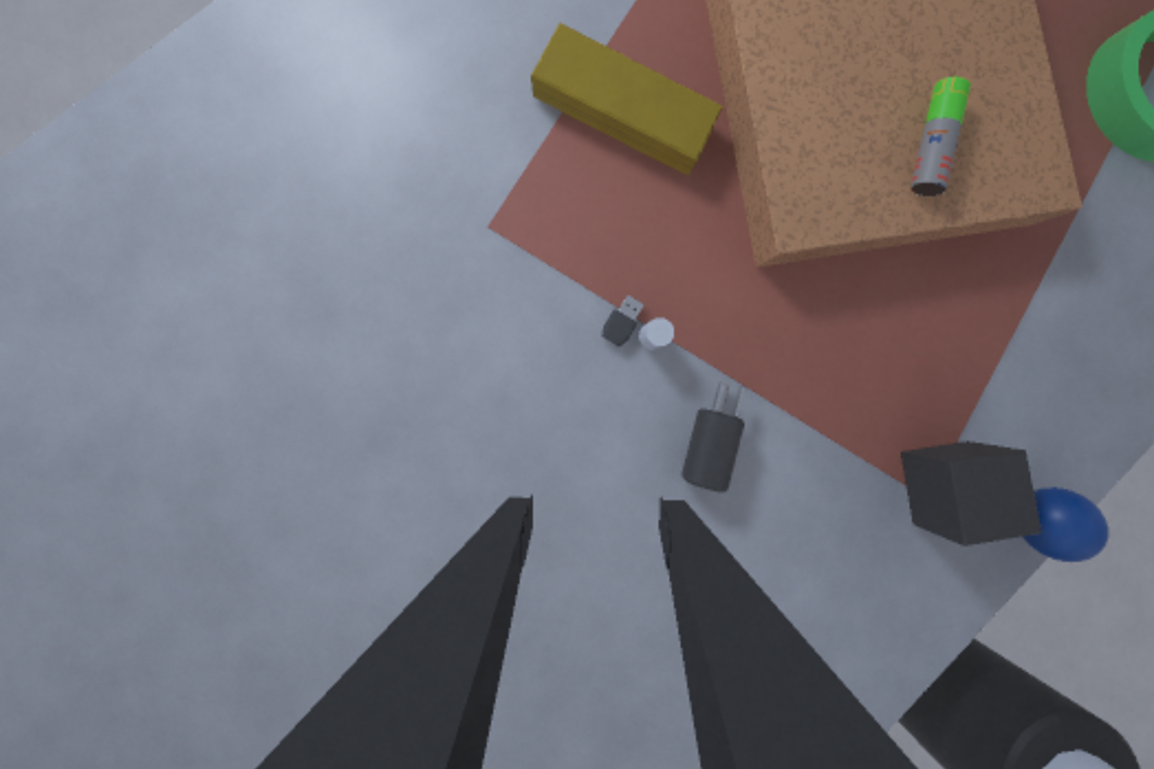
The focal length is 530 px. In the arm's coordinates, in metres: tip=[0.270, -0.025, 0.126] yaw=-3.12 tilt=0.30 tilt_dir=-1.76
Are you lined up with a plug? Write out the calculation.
Plug: at (714, 443)
Where the gripper would land: (578, 435)
Error right in the picture ≈ 0.077 m
Error up in the picture ≈ -0.002 m
Picture right, in the arm's axes = (cos(yaw), sin(yaw)) = (cos(-3.12), sin(-3.12)) = (-1.000, -0.022)
Picture up, in the arm's axes = (-sin(yaw), cos(yaw)) = (0.022, -1.000)
Move = error right × picture right + error up × picture up = 0.077 × (-1.000, -0.022) + (-0.002) × (0.022, -1.000) = (-0.077, 0.000) m
Goal = tip + move = (0.270, -0.025) + (-0.077, 0.000) = (0.193, -0.025) m
Length of the move = √((-0.077)² + 0.000²) = 0.077 m
Lined up (within 0.02 m)? 0.077 ≥ 0.02, so no
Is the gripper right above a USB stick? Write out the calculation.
USB stick: at (622, 322)
Where the gripper would land: (578, 435)
Error right in the picture ≈ 0.025 m
Error up in the picture ≈ 0.069 m
Picture right, in the arm's axes = (cos(yaw), sin(yaw)) = (cos(-3.12), sin(-3.12)) = (-1.000, -0.022)
Picture up, in the arm's axes = (-sin(yaw), cos(yaw)) = (0.022, -1.000)
Move = error right × picture right + error up × picture up = 0.025 × (-1.000, -0.022) + 0.069 × (0.022, -1.000) = (-0.023, -0.070) m
Goal = tip + move = (0.270, -0.025) + (-0.023, -0.070) = (0.247, -0.095) m
Length of the move = √((-0.023)² + (-0.070)²) = 0.074 m
Lined up (within 0.02 m)? 0.074 ≥ 0.02, so no
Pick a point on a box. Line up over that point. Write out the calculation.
Box: at (866, 80)
Where the gripper would land: (578, 435)
Error right in the picture ≈ 0.167 m
Error up in the picture ≈ 0.214 m
Picture right, in the arm's axes = (cos(yaw), sin(yaw)) = (cos(-3.12), sin(-3.12)) = (-1.000, -0.022)
Picture up, in the arm's axes = (-sin(yaw), cos(yaw)) = (0.022, -1.000)
Move = error right × picture right + error up × picture up = 0.167 × (-1.000, -0.022) + 0.214 × (0.022, -1.000) = (-0.162, -0.218) m
Goal = tip + move = (0.270, -0.025) + (-0.162, -0.218) = (0.108, -0.243) m
Length of the move = √((-0.162)² + (-0.218)²) = 0.272 m
Lined up to begin with (within 0.02 m)? 0.272 ≥ 0.02, so no
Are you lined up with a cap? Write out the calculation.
Cap: at (657, 333)
Where the gripper would land: (578, 435)
Error right in the picture ≈ 0.043 m
Error up in the picture ≈ 0.061 m
Picture right, in the arm's axes = (cos(yaw), sin(yaw)) = (cos(-3.12), sin(-3.12)) = (-1.000, -0.022)
Picture up, in the arm's axes = (-sin(yaw), cos(yaw)) = (0.022, -1.000)
Move = error right × picture right + error up × picture up = 0.043 × (-1.000, -0.022) + 0.061 × (0.022, -1.000) = (-0.042, -0.062) m
Goal = tip + move = (0.270, -0.025) + (-0.042, -0.062) = (0.228, -0.087) m
Length of the move = √((-0.042)² + (-0.062)²) = 0.075 m
Lined up (within 0.02 m)? 0.075 ≥ 0.02, so no
